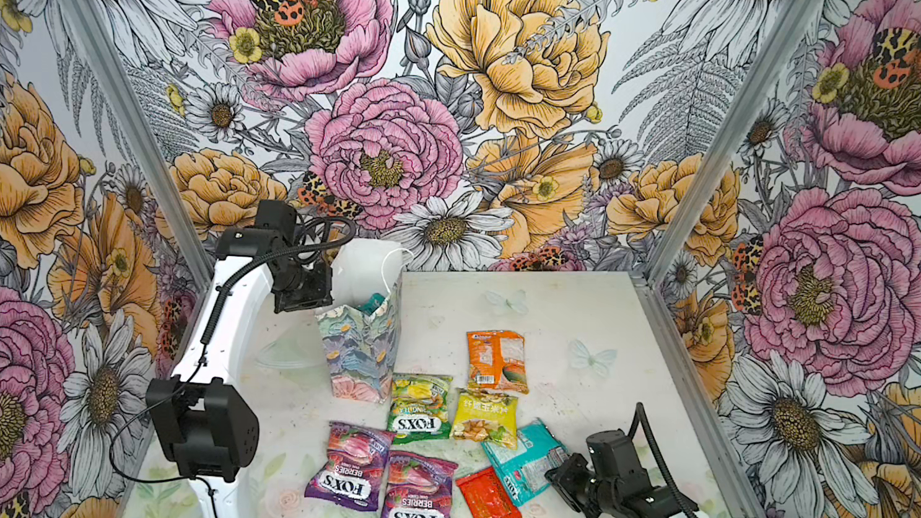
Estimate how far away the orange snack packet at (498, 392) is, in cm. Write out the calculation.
Physical size ≈ 12.2 cm
Edges: (469, 390), (526, 394)
Size in pixels = sqrt((526 - 469)^2 + (394 - 390)^2) = 57 px
Focal length ≈ 470 px
Distance = focal length * physical size / size in pixels = 470 * 12.2 / 57 = 100.6 cm
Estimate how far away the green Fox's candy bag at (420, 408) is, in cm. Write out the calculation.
Physical size ≈ 12.6 cm
Edges: (389, 406), (450, 410)
Size in pixels = sqrt((450 - 389)^2 + (410 - 406)^2) = 61 px
Distance = focal length * physical size / size in pixels = 470 * 12.6 / 61 = 97.1 cm
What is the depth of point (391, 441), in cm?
92.1
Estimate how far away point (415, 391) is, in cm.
98.2
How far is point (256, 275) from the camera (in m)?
0.594
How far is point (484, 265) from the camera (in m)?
1.270
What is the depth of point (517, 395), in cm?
100.5
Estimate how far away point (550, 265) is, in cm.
127.2
